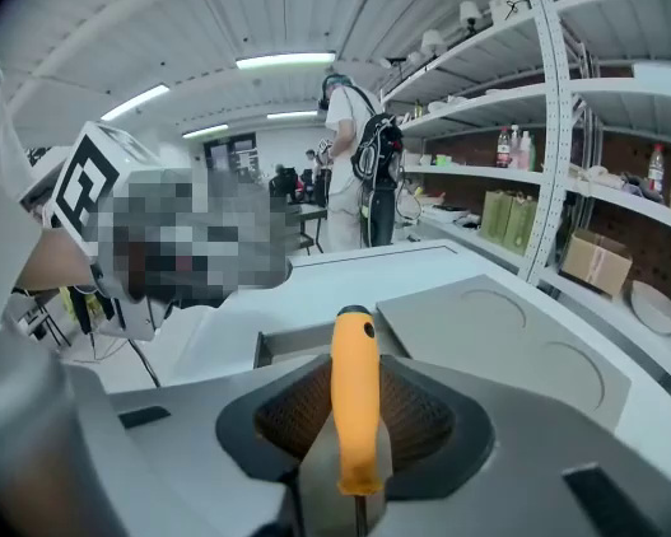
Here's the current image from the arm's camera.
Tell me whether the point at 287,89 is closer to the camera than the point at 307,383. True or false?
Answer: False
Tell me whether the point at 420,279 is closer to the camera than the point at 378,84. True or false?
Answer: True
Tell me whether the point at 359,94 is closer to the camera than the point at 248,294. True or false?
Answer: False
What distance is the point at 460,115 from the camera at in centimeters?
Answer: 96.2
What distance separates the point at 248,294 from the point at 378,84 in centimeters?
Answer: 440.4
